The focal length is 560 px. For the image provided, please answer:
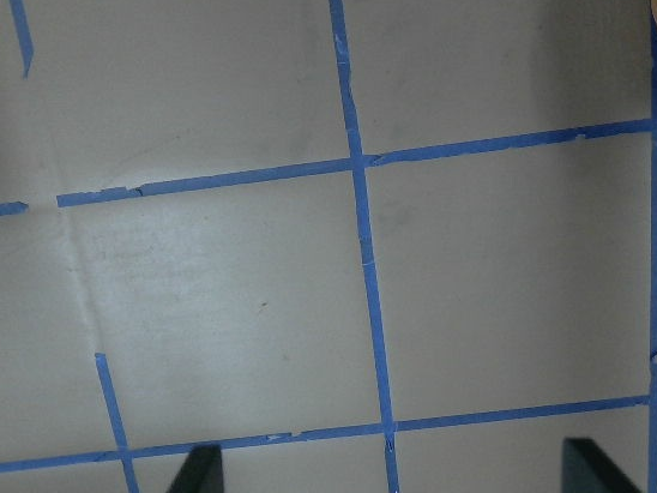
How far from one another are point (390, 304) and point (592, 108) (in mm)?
221

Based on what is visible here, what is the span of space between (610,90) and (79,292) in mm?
457

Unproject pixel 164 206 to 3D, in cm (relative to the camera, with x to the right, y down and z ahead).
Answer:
(-13.3, -3.2, 45.7)

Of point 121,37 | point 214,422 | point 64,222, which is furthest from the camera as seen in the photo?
point 214,422

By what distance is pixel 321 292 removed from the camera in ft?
1.532

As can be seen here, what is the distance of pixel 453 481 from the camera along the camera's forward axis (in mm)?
504

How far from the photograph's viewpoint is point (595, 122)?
42.5 cm

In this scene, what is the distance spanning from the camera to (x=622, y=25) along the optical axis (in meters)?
0.408

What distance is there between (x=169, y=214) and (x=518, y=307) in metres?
0.299

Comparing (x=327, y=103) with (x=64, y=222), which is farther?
(x=64, y=222)

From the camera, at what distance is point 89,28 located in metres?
0.428

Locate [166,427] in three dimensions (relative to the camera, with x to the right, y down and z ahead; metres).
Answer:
(-0.146, 0.163, 0.502)

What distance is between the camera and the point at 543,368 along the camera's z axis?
1.558ft

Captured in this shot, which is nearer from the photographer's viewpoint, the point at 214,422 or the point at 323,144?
the point at 323,144

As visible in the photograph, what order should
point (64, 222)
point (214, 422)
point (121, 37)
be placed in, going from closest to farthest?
1. point (121, 37)
2. point (64, 222)
3. point (214, 422)

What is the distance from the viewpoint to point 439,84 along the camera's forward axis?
0.424m

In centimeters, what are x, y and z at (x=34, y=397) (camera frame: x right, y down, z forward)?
(-26.2, 13.5, 50.1)

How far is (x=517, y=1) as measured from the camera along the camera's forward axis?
40.8cm

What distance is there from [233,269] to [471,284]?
0.653 ft

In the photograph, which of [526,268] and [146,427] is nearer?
[526,268]

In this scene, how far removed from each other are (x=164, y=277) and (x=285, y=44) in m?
0.212

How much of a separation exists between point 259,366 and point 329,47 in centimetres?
26.9

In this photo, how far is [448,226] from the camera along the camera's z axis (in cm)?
44.9
